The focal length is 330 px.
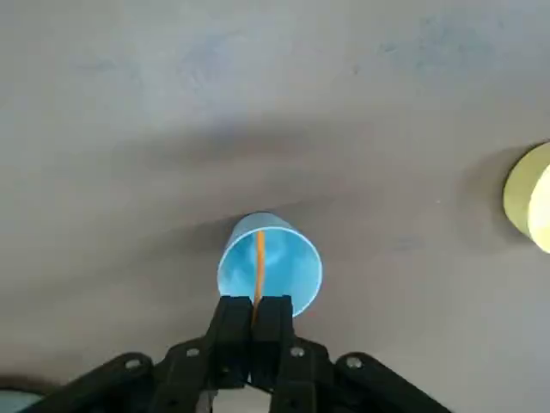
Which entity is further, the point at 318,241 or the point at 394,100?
the point at 318,241

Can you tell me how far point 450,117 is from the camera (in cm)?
31.2

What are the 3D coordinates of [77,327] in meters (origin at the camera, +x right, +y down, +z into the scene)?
(-0.195, 0.114, 0.321)

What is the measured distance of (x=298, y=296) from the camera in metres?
0.267

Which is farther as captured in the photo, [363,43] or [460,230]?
[460,230]

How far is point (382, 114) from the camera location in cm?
30.1

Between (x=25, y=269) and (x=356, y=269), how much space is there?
1.029ft

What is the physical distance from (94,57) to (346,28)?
202 millimetres

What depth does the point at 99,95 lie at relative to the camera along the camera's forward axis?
262 millimetres

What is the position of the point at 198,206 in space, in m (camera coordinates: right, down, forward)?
(-0.072, -0.003, 0.302)

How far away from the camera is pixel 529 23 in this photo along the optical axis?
29.6 cm

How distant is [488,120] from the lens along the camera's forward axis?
31.9 cm

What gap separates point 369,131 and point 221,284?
0.616ft

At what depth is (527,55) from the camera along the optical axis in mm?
305

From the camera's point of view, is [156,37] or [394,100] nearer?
[156,37]

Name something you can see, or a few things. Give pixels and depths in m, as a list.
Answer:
- blue cup [271,264]: 0.318 m

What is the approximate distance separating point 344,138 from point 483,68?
0.143m

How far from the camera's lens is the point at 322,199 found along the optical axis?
318 millimetres
